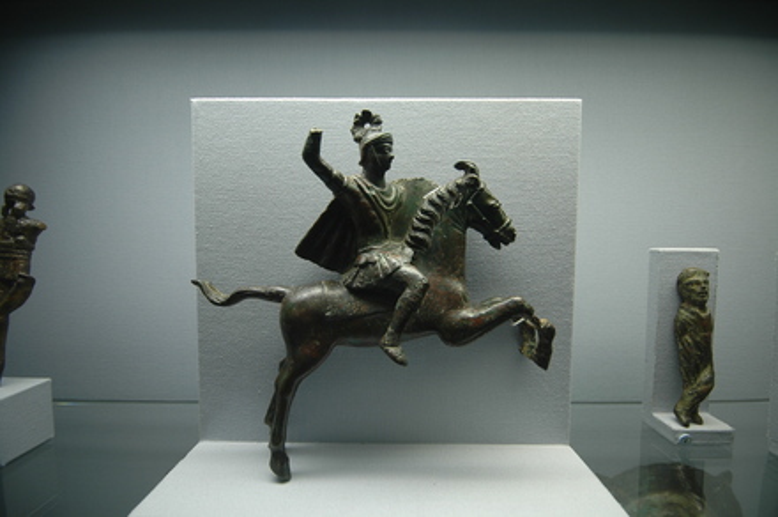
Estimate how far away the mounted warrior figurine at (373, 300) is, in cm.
22.8
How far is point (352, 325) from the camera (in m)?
0.180
